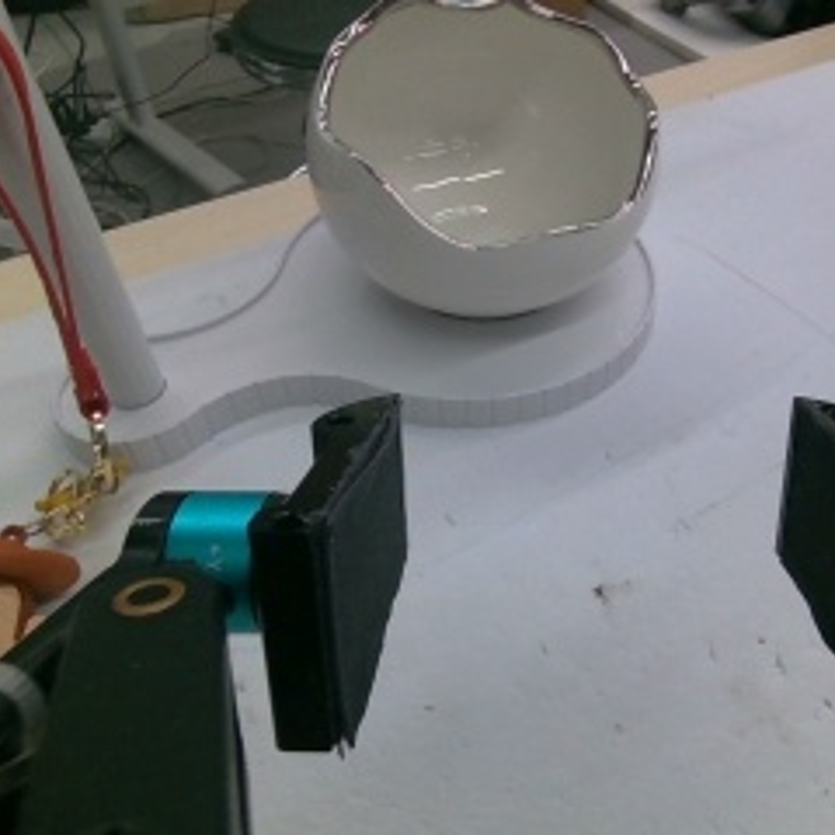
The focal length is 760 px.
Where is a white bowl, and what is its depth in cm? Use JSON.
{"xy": [481, 126], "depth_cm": 34.1}
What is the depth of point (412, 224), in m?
0.253
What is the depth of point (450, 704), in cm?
21.9
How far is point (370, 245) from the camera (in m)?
0.273
